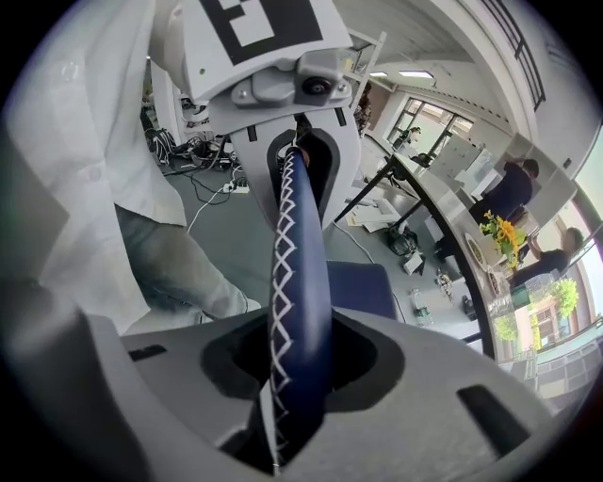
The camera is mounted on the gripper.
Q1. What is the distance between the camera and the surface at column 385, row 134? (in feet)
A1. 16.5

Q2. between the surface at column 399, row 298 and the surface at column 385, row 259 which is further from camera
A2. surface at column 385, row 259

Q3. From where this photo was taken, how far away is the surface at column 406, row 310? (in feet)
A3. 3.1

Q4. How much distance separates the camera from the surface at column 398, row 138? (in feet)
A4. 12.5

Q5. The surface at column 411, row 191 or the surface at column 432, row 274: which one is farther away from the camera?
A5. surface at column 411, row 191

